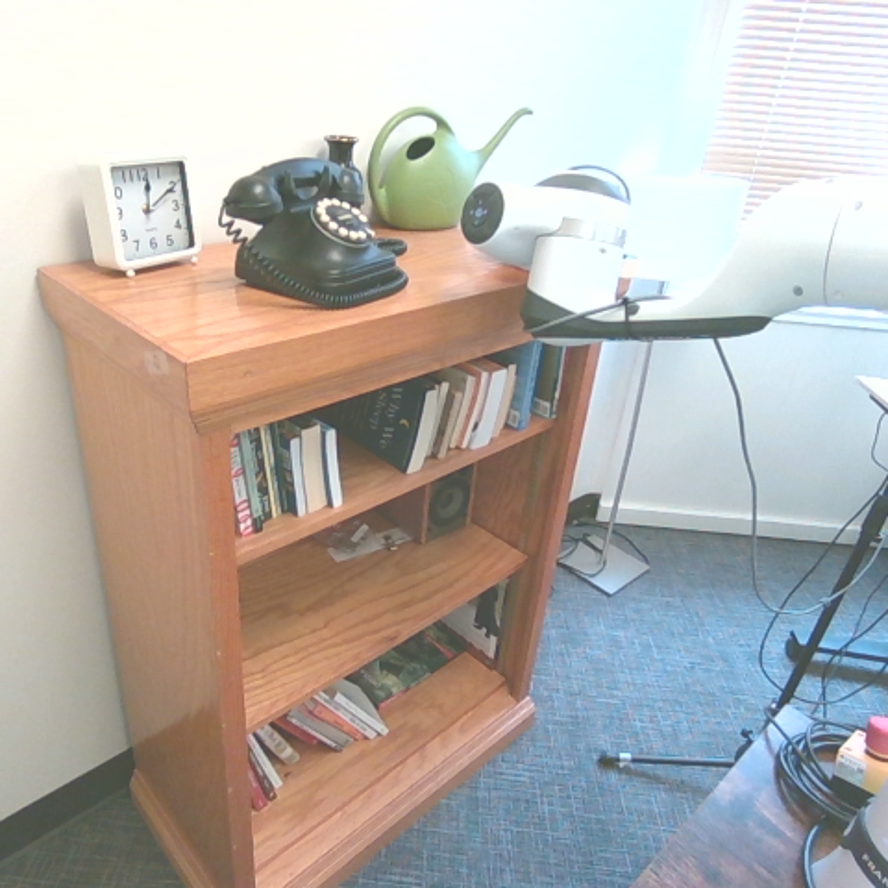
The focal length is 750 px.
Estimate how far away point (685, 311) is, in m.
0.72
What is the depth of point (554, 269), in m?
0.80
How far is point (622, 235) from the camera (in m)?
0.80
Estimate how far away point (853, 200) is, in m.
0.61
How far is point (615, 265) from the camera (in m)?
0.80
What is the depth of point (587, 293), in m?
0.80
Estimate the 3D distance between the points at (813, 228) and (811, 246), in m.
0.01
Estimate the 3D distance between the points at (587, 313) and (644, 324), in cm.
6.4
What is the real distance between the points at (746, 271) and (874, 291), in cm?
10.0
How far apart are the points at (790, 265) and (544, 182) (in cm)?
28.3
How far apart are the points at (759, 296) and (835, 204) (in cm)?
9.2
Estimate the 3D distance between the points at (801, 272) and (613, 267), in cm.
19.8
